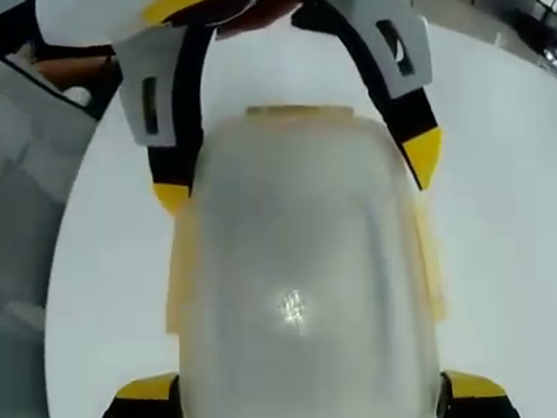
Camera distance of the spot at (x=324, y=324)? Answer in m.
0.136 m.
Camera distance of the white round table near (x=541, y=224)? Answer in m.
0.188 m.
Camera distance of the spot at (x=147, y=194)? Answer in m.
0.217 m.
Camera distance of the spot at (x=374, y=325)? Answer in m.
0.132 m.
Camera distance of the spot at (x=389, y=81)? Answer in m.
0.099 m.
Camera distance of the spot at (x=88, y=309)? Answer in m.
0.173 m.
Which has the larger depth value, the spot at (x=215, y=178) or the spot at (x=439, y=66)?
The spot at (x=439, y=66).
